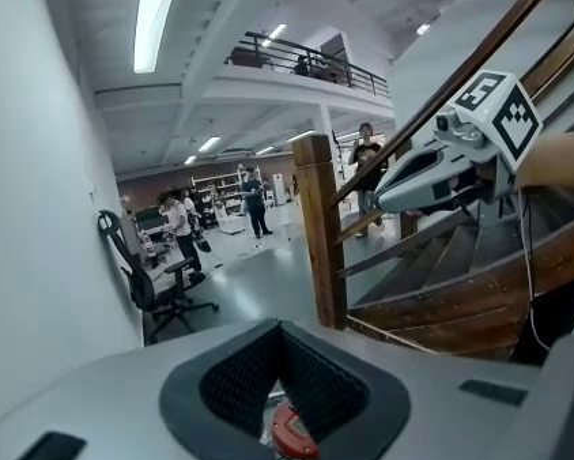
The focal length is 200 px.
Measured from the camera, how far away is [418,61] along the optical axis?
1460mm

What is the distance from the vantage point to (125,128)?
291.7 cm

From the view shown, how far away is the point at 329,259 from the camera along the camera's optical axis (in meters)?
1.19

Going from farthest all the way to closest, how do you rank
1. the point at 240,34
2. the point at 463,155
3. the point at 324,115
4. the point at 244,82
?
the point at 324,115
the point at 244,82
the point at 240,34
the point at 463,155

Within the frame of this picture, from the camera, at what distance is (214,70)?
1785 millimetres

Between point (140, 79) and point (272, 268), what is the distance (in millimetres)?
2930

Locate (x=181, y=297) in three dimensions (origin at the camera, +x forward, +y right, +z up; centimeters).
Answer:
(145.0, -81.8, -53.2)

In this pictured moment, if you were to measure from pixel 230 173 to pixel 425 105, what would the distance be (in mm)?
5232

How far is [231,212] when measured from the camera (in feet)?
16.81

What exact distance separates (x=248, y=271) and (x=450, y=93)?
269.1 cm

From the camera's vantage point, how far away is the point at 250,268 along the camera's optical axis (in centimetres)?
281.9

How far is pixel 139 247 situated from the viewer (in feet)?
7.48

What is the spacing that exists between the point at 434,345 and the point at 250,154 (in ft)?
16.69

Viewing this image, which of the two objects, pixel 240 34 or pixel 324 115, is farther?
pixel 324 115

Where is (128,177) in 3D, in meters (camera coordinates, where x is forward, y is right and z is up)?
(4.415, -4.123, 1.353)

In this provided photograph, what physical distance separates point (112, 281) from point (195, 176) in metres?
4.47

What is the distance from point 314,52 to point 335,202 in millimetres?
4490

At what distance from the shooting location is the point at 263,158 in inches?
199.97

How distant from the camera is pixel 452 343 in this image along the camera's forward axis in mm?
827

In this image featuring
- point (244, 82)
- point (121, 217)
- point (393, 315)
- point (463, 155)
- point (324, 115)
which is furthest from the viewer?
point (324, 115)

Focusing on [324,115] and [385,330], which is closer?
[385,330]

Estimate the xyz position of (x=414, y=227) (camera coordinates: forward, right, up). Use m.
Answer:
(2.036, 1.377, 0.016)

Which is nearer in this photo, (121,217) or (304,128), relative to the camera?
(121,217)
